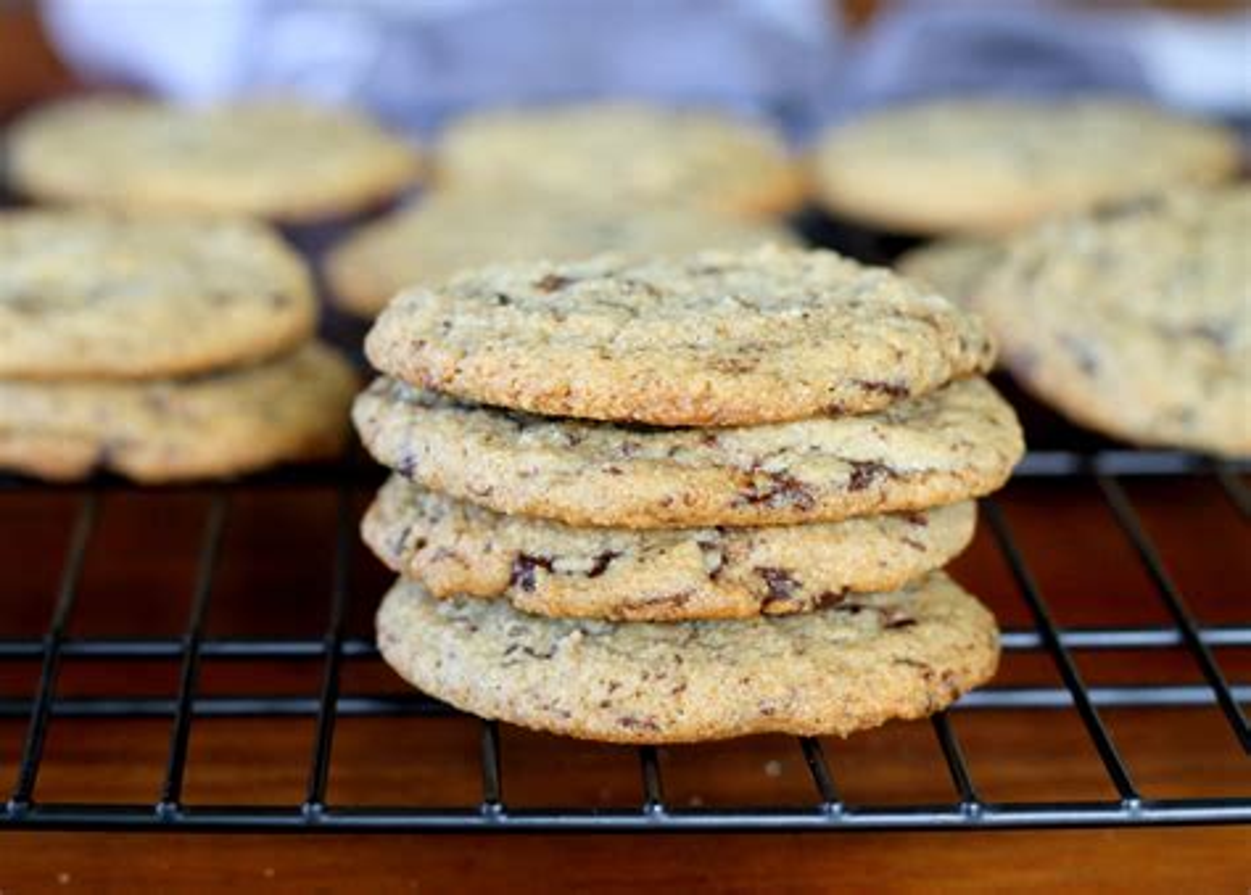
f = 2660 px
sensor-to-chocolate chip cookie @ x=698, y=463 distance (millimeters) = 360
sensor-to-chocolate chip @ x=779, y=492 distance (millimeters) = 358
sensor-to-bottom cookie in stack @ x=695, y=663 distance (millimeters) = 362
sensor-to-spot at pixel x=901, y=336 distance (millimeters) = 372
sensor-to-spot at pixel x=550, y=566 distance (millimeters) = 364
